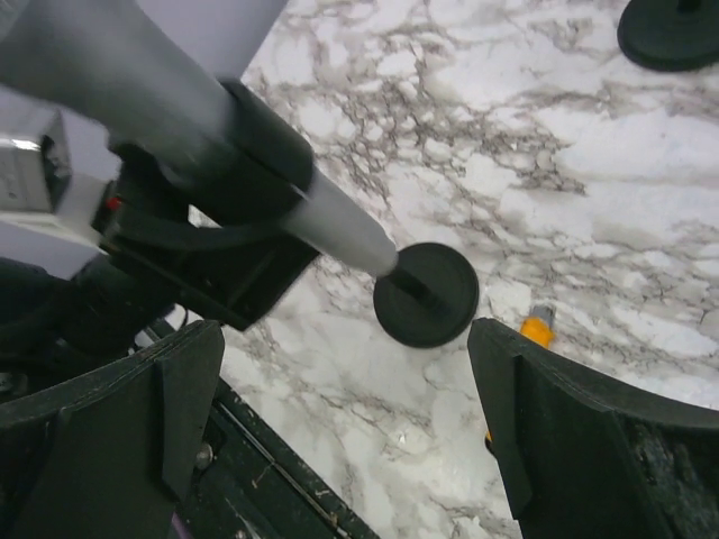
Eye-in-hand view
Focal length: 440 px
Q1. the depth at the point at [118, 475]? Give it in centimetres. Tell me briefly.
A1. The camera is 8.6 centimeters from the point at [118, 475].

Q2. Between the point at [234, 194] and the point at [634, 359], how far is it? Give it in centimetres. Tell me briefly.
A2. Straight line: 34.3 centimeters.

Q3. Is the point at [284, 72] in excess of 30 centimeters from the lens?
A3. yes

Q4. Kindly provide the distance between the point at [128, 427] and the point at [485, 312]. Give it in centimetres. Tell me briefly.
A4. roughly 37.3 centimeters

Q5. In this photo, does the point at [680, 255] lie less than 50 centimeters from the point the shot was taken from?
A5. yes

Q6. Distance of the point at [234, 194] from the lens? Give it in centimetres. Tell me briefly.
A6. I'd say 18.3 centimeters.

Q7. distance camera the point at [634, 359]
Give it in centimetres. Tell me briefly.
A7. The camera is 35.8 centimeters from the point at [634, 359].

